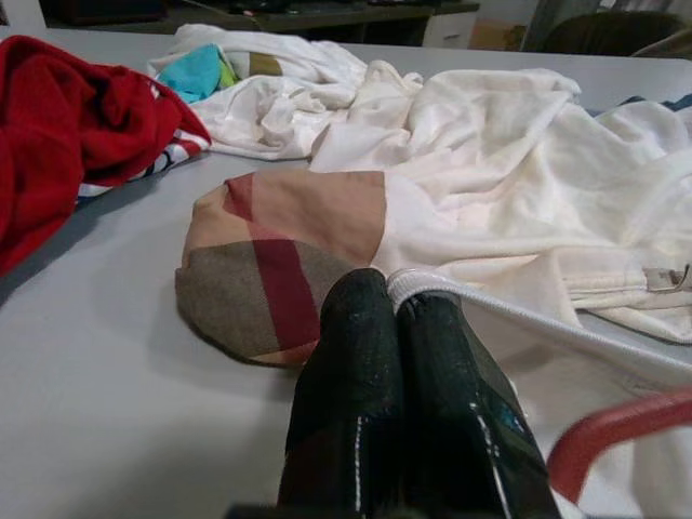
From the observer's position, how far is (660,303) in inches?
9.07

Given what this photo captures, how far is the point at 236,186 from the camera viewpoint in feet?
0.737

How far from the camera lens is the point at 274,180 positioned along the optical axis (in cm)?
22.1

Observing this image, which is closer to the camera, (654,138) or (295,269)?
(295,269)

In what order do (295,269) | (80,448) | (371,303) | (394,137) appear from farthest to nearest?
(394,137), (295,269), (80,448), (371,303)

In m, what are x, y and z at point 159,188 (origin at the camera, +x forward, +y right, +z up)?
(0.273, -0.119, 0.044)

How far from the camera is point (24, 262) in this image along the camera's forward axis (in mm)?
207

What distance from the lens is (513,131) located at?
0.357 metres

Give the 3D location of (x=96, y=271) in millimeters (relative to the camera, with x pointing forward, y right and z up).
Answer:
(207, -120, -6)

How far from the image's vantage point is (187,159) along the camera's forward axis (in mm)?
311

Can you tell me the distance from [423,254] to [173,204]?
150mm

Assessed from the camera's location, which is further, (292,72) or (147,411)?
(292,72)

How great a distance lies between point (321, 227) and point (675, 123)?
312 millimetres

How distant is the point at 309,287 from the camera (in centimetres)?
18.3

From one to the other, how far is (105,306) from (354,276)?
14.7 centimetres

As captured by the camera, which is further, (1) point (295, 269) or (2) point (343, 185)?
(2) point (343, 185)

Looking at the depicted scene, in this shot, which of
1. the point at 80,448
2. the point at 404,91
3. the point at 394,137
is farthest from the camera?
the point at 404,91

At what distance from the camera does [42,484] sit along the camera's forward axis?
0.130 metres

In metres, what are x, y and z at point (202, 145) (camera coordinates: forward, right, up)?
(0.318, -0.107, 0.083)

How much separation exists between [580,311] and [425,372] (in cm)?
19.9

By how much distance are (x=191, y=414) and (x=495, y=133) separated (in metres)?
0.302

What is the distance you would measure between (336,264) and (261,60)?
0.932 feet

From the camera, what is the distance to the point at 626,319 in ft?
0.737
